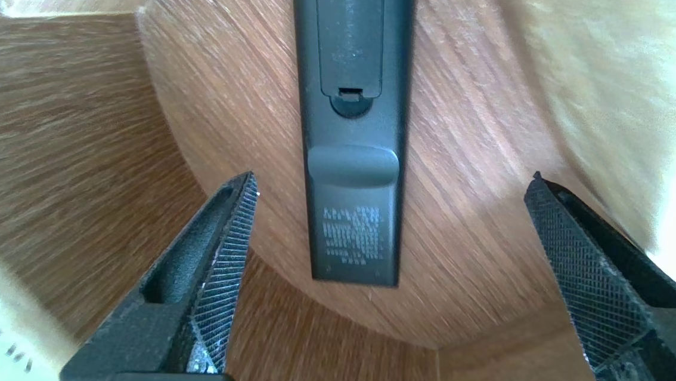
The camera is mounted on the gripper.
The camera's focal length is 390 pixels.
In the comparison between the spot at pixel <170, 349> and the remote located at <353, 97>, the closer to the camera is the spot at pixel <170, 349>.
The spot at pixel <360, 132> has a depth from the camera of 172 mm.
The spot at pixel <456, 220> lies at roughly 205 mm from the camera.
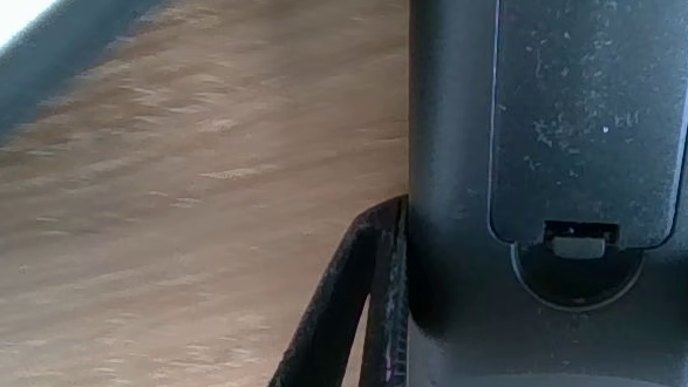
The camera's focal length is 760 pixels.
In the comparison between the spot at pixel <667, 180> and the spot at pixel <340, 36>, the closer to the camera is the spot at pixel <667, 180>.
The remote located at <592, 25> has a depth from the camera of 88 mm.
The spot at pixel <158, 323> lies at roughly 146 mm from the camera.
